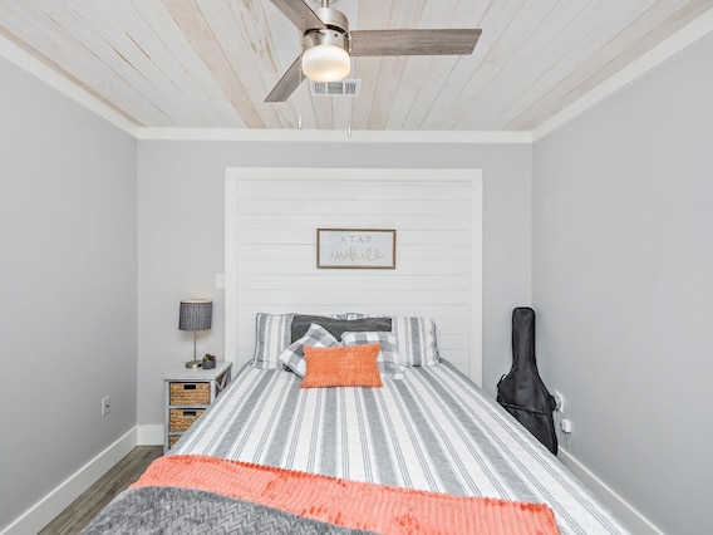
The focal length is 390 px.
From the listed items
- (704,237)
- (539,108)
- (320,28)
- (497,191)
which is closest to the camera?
(320,28)

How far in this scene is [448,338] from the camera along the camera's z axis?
3229mm

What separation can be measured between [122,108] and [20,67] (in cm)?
75

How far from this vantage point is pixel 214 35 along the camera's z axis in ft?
5.96

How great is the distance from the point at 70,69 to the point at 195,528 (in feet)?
7.84

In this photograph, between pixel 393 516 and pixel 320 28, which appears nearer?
pixel 393 516

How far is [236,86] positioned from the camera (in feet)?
7.66

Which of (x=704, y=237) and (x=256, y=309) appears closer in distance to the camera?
(x=704, y=237)

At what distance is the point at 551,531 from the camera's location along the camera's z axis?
1036 mm

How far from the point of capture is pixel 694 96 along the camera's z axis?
177cm

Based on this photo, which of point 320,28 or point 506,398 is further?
point 506,398

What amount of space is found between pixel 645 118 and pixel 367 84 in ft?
4.85

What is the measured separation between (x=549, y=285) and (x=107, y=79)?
3.21m

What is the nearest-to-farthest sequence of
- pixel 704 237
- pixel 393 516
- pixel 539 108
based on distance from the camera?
pixel 393 516
pixel 704 237
pixel 539 108

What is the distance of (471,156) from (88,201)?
9.16 feet

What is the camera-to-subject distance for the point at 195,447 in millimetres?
1544

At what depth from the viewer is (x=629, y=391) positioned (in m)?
2.16

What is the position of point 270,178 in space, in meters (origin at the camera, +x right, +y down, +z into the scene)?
(-0.69, -0.71, 3.15)

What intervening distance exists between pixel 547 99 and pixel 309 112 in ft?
5.15

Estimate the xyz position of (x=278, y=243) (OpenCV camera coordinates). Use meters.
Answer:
(-0.64, -0.20, 3.18)

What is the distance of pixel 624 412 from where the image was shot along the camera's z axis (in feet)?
7.17

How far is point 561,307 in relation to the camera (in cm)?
280

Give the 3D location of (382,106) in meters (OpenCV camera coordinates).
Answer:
(0.17, -1.07, 2.63)
